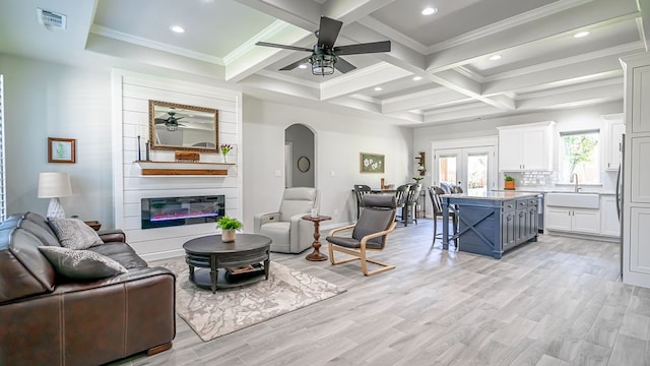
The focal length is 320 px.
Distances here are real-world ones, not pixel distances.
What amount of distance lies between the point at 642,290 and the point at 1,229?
238 inches

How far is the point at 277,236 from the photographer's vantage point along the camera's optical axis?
5016mm

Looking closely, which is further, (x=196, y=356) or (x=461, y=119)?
(x=461, y=119)

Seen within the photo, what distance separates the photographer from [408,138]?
9.72m

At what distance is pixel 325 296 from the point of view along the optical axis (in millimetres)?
3297

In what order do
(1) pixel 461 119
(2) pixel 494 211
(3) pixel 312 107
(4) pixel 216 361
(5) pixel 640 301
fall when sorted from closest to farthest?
(4) pixel 216 361 < (5) pixel 640 301 < (2) pixel 494 211 < (3) pixel 312 107 < (1) pixel 461 119

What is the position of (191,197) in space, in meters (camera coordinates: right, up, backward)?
(-2.15, -0.24, -5.10)

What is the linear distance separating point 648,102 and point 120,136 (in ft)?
21.3

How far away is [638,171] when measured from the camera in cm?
355

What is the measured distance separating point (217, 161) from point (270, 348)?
146 inches

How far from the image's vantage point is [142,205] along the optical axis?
465 cm

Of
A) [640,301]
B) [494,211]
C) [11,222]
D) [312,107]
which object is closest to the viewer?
[11,222]

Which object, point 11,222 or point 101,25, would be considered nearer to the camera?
point 11,222

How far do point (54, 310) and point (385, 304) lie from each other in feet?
8.41

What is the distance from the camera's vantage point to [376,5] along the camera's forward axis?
2.79m

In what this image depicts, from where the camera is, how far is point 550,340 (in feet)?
8.03

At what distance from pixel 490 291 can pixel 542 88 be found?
482 cm

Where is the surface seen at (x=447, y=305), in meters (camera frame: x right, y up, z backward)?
(1.19, -1.19, -3.10)

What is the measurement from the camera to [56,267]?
205cm

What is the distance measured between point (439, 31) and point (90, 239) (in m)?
4.65

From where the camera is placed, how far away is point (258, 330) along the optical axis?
8.55ft

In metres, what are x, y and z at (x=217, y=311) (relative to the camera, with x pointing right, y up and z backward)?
(-0.99, -1.18, -2.92)
